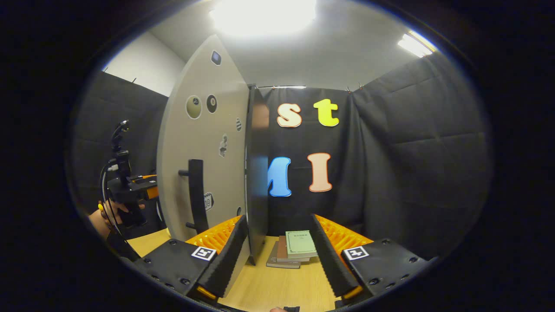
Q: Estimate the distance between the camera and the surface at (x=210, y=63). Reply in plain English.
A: Approximately 8.1 inches.
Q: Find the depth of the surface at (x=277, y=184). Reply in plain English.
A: Around 35.0 inches.
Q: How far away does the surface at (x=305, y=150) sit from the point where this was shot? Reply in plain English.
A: 36.4 inches.
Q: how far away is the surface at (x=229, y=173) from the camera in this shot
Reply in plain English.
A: The surface at (x=229, y=173) sits about 13.5 inches away.
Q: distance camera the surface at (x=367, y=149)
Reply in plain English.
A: I'd estimate 30.8 inches.
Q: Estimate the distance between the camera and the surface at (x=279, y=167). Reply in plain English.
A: Around 35.6 inches.
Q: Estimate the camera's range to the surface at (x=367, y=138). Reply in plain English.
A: It's roughly 31.2 inches from the lens.
